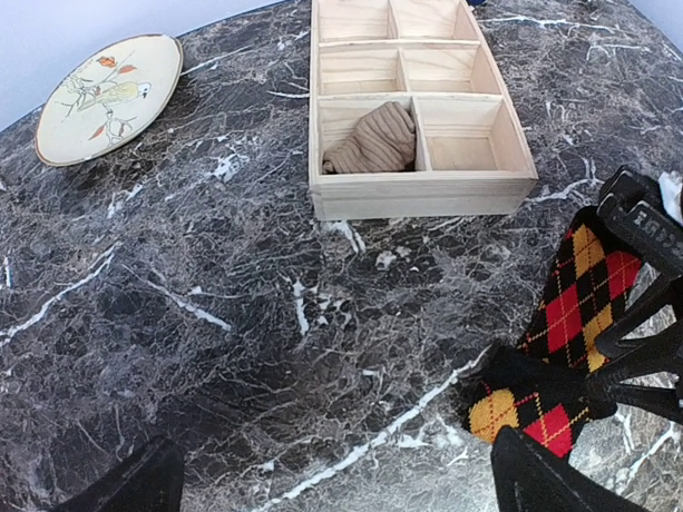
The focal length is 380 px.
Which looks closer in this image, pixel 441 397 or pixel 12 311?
pixel 441 397

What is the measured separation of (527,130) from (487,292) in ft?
0.56

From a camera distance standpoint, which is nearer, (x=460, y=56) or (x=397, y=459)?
(x=397, y=459)

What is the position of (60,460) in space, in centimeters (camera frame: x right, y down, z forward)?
(-23.2, 17.1, 22.6)

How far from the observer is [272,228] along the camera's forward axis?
0.29 metres

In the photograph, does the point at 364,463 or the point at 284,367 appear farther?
the point at 284,367

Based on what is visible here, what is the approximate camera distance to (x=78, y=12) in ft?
1.05

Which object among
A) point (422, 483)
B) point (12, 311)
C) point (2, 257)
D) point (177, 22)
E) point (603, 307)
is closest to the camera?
point (422, 483)

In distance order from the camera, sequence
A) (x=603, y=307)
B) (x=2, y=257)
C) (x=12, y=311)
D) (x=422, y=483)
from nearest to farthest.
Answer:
(x=422, y=483)
(x=603, y=307)
(x=12, y=311)
(x=2, y=257)

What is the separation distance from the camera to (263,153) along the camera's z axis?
1.056 feet

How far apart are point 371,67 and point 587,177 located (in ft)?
0.75

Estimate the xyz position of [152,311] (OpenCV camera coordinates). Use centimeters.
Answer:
(-14.8, 4.3, 27.3)

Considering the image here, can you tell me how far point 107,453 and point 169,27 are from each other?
486 mm

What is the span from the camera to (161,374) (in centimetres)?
25.4

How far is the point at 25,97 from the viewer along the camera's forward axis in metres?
0.38

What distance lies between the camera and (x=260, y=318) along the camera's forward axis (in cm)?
26.8

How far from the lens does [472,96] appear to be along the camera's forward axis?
270 mm

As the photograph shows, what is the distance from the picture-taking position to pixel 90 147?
32.8cm

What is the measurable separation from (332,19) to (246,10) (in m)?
0.16

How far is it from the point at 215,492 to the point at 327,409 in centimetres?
10.2

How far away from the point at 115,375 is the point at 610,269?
0.41 meters

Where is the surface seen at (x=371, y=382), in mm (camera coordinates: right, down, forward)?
(21, 85, 248)

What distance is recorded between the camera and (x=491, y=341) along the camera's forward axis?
253mm
